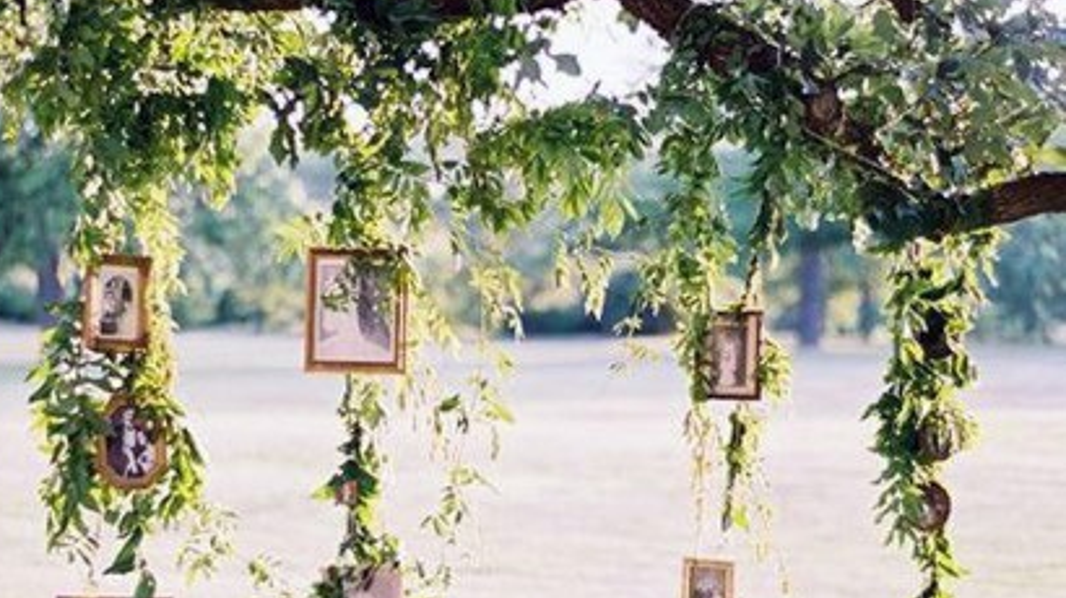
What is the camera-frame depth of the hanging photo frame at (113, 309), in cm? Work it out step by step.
Edge pixels: (116, 255), (116, 352)
Physical span parallel to the image plane ≈ 17.6 cm
Span in pixels = 352 - 255 = 97 px
Focal length ≈ 2320 px
Depth = focal length * physical span / span in pixels = 2320 * 17.6 / 97 = 420.9 cm
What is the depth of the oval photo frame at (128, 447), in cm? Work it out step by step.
Edge pixels: (126, 393), (126, 491)
Physical span parallel to the image plane ≈ 17.9 cm
Span in pixels = 491 - 393 = 98 px
Depth = focal length * physical span / span in pixels = 2320 * 17.9 / 98 = 423.8 cm
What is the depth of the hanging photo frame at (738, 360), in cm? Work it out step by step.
Edge pixels: (736, 308), (735, 401)
Physical span parallel to the image plane ≈ 17.8 cm
Span in pixels = sqrt((736 - 735)^2 + (401 - 308)^2) = 93 px
Depth = focal length * physical span / span in pixels = 2320 * 17.8 / 93 = 444.0 cm
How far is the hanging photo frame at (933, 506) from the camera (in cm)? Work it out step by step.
Edge pixels: (934, 480), (932, 532)
Physical span parallel to the image plane ≈ 9.6 cm
Span in pixels = sqrt((934 - 932)^2 + (532 - 480)^2) = 52 px
Depth = focal length * physical span / span in pixels = 2320 * 9.6 / 52 = 428.3 cm
